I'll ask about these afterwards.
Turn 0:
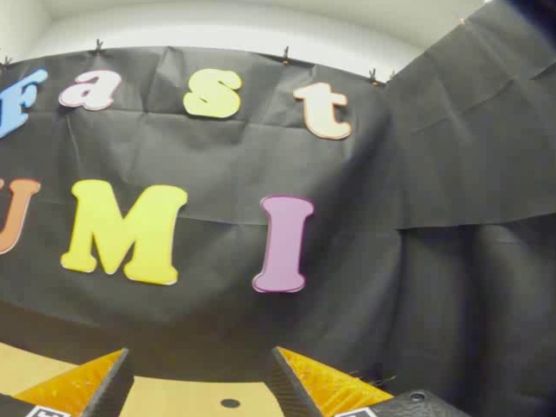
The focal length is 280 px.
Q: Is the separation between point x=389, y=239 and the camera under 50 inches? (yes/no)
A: Yes.
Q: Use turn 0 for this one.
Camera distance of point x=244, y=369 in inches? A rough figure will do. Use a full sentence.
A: Along the camera's viewing axis, point x=244, y=369 is 28 inches out.
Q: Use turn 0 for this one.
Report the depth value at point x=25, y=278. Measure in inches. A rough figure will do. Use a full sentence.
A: The image puts point x=25, y=278 at a depth of 21 inches.
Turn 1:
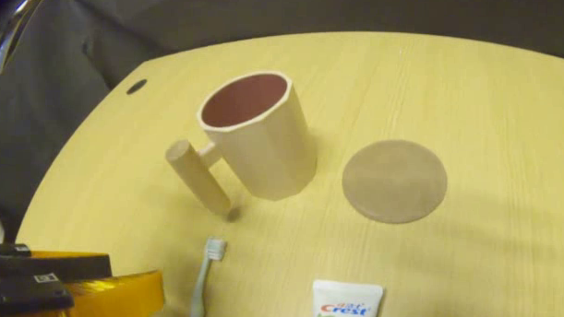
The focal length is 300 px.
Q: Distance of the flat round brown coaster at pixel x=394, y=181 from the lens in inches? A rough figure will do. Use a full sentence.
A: Along the camera's viewing axis, the flat round brown coaster at pixel x=394, y=181 is 9 inches out.
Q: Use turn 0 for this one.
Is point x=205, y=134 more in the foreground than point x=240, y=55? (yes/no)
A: Yes.
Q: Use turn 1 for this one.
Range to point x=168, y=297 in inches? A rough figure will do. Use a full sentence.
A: Seen from the camera, point x=168, y=297 lies at a depth of 9 inches.
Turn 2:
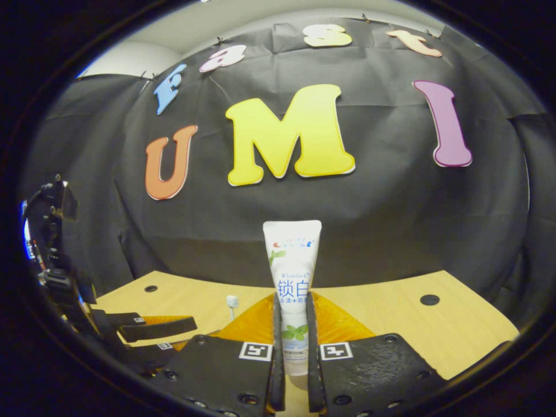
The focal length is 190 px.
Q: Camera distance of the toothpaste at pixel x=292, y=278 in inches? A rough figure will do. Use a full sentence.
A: The distance from the camera to the toothpaste at pixel x=292, y=278 is 5 inches.
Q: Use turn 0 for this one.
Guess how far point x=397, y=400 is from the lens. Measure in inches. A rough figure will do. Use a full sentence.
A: Seen from the camera, point x=397, y=400 lies at a depth of 3 inches.
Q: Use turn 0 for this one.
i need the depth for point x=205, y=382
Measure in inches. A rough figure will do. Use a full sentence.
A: The distance from the camera to point x=205, y=382 is 26 inches.
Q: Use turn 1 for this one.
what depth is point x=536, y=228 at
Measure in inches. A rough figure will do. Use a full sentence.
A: The distance from the camera to point x=536, y=228 comes out to 6 inches.
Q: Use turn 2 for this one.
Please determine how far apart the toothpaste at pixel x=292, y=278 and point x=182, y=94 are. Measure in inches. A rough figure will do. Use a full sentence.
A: The direct distance between the toothpaste at pixel x=292, y=278 and point x=182, y=94 works out to 37 inches.
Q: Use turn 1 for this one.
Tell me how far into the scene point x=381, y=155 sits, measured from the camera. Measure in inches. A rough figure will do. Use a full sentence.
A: The distance from the camera to point x=381, y=155 comes out to 10 inches.
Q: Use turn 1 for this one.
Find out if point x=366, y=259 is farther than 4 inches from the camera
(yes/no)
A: Yes.
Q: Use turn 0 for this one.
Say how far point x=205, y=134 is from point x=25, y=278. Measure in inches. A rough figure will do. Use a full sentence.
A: The Euclidean distance from point x=205, y=134 to point x=25, y=278 measures 31 inches.
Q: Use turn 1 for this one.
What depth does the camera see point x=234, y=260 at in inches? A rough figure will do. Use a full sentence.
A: The distance between the lens and point x=234, y=260 is 9 inches.
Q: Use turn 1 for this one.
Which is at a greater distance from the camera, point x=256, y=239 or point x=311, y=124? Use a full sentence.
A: Between point x=256, y=239 and point x=311, y=124, the more distant from the lens is point x=311, y=124.
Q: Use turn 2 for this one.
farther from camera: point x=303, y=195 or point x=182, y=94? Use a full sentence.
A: As for point x=303, y=195 and point x=182, y=94, the farther away is point x=182, y=94.
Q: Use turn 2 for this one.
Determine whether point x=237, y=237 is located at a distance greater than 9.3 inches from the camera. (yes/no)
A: Yes.
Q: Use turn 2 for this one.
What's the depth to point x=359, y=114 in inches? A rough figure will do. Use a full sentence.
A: Point x=359, y=114 sits 15 inches from the camera.
